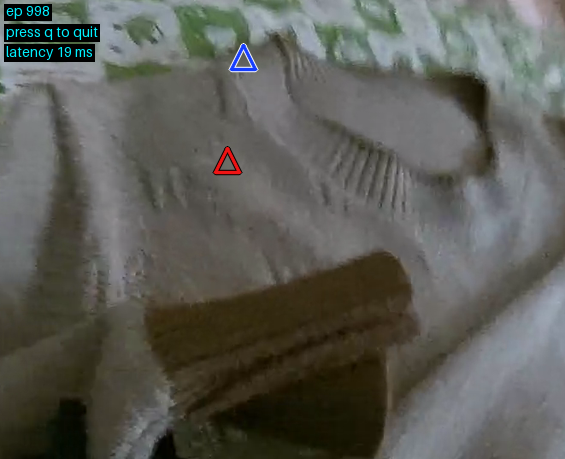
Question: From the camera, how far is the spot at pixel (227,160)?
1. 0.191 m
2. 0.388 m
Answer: 1. 0.191 m

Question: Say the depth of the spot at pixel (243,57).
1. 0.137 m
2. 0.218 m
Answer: 2. 0.218 m

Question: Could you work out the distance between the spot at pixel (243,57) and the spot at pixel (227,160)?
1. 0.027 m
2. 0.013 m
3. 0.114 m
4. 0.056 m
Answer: 4. 0.056 m

